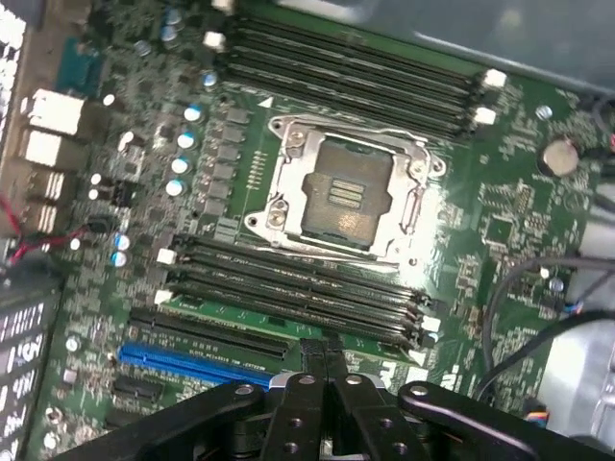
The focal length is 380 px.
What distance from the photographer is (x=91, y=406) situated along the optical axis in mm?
218

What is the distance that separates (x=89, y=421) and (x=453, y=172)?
0.26 metres

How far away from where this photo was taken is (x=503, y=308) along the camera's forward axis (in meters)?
0.22

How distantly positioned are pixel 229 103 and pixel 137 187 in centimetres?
7.0

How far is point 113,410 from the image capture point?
21.7 centimetres

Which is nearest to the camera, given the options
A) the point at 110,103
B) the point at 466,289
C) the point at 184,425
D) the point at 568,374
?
the point at 184,425

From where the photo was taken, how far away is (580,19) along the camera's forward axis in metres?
0.17

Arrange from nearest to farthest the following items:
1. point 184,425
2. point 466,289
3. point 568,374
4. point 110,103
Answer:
1. point 184,425
2. point 110,103
3. point 466,289
4. point 568,374

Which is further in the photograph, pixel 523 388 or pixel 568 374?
pixel 568 374

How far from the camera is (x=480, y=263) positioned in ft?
0.72

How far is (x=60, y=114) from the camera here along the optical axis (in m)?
0.18

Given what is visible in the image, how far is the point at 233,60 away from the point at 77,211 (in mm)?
121

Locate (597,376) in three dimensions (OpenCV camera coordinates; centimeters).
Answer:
(19.1, 9.4, 24.6)

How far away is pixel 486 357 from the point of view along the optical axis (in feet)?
0.71

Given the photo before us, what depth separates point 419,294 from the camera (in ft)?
0.71

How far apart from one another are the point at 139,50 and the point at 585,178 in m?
0.27

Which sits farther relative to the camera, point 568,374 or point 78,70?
point 568,374

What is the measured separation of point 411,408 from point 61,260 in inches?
8.05

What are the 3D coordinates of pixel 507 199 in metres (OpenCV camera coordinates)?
(0.117, -0.021, 0.219)

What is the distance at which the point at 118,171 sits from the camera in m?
0.21

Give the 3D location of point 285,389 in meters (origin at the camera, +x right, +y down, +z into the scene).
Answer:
(-0.006, 0.042, 0.102)

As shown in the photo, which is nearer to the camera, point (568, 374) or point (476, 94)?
point (476, 94)

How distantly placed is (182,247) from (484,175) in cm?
17.5
